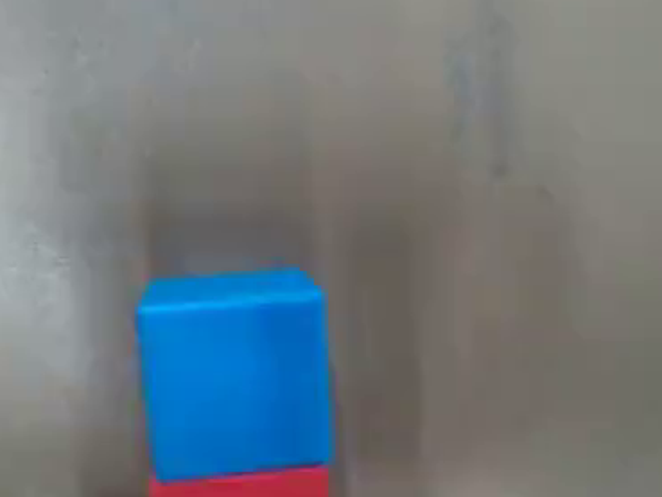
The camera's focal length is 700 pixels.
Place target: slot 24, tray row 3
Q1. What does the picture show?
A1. A blue block touches a red block, only partly in view, in front of a blurry grey surface.

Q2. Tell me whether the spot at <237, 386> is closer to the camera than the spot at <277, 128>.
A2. yep

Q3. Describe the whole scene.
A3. A bright blue block sits in the lower left part of the view, with a red piece at the bottom edge touching it. The rest of the view is a smooth, blurry grey-brown surface with dull reflections and a few faint marks.

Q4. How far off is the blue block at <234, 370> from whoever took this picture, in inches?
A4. Approximately 5.0 inches.

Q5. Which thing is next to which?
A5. The blue block is against the red one.

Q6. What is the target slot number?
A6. Slot 24

